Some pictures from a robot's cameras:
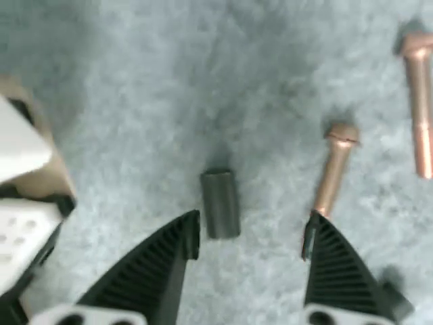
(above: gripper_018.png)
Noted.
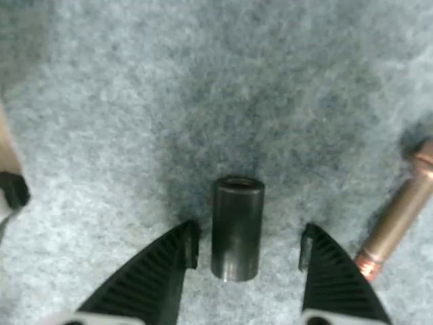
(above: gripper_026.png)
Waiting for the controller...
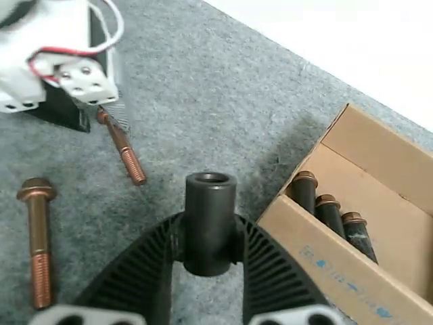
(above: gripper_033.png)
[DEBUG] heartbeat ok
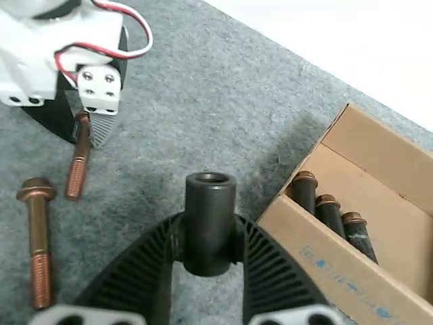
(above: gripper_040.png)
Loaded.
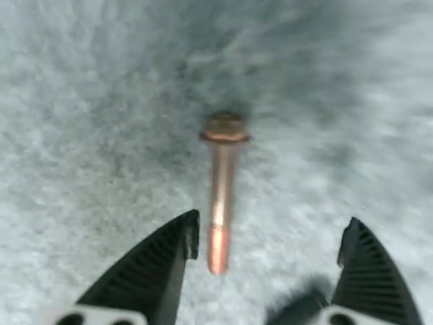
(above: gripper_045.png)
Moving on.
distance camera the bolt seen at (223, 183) 12.5 cm
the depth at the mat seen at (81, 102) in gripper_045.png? 11.7 cm
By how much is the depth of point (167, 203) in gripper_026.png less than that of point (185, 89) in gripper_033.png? 16.4 cm
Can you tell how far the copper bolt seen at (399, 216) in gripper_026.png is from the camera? 12.0 cm
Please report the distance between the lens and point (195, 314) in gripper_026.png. 14.5 cm
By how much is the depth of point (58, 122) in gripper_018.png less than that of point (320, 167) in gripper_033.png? 12.6 cm
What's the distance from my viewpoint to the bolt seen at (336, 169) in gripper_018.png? 15.3 cm
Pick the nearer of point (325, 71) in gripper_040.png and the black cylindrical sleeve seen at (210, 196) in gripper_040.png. the black cylindrical sleeve seen at (210, 196) in gripper_040.png
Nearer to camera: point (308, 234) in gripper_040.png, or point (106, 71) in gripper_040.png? point (106, 71) in gripper_040.png
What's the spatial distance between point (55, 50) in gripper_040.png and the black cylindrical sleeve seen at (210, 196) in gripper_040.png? 9.9 cm
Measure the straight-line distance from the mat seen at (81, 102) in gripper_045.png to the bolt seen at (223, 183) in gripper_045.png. 6.3 cm
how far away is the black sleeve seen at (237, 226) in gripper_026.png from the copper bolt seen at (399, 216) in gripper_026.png 6.4 cm
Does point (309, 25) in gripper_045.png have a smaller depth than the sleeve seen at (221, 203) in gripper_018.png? yes
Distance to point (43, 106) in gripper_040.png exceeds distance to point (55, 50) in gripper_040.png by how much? 4.4 cm
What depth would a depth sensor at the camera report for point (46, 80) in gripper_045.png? 11.4 cm
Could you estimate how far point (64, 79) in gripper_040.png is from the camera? 15.6 cm
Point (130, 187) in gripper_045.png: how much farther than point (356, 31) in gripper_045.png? 2.2 cm
